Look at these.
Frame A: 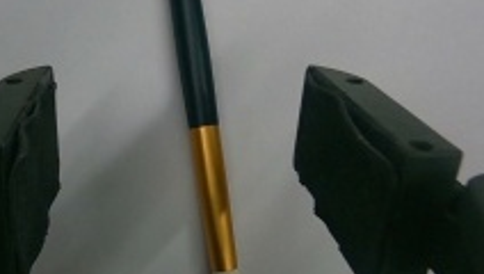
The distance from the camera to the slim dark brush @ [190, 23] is twelve centimetres.
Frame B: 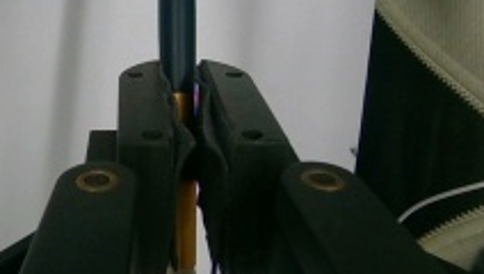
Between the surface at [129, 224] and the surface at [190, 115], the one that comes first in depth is the surface at [129, 224].
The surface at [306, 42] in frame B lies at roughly twenty-one centimetres from the camera.
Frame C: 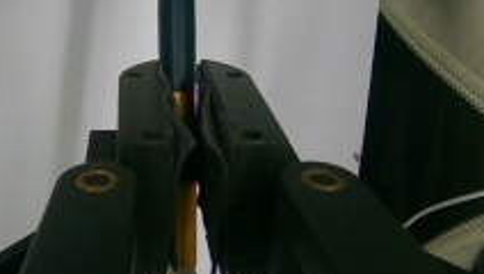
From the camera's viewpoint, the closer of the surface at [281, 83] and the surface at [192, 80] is the surface at [192, 80].
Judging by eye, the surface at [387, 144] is twenty-six centimetres from the camera.
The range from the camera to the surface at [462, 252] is twenty-four centimetres.
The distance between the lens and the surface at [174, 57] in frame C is nine centimetres.
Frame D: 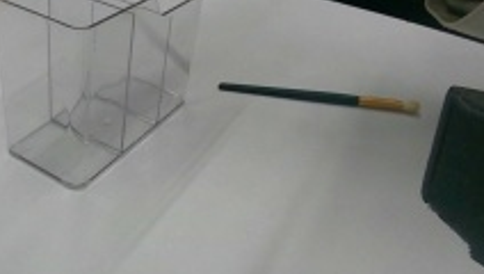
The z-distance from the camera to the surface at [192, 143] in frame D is thirty-three centimetres.
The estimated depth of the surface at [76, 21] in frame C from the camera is eighteen centimetres.
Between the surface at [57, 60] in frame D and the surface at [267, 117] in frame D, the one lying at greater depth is the surface at [267, 117] in frame D.
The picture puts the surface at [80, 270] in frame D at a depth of twenty-three centimetres.
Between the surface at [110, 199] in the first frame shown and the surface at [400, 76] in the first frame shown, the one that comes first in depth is the surface at [110, 199] in the first frame shown.
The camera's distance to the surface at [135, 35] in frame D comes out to twenty-six centimetres.
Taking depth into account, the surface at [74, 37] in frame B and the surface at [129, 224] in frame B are fourteen centimetres apart.
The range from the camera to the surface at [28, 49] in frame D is twenty-three centimetres.
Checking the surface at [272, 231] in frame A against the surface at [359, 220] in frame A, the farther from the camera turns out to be the surface at [272, 231] in frame A.
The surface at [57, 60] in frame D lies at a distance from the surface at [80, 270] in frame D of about ten centimetres.
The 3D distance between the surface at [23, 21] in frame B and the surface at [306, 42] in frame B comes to eleven centimetres.
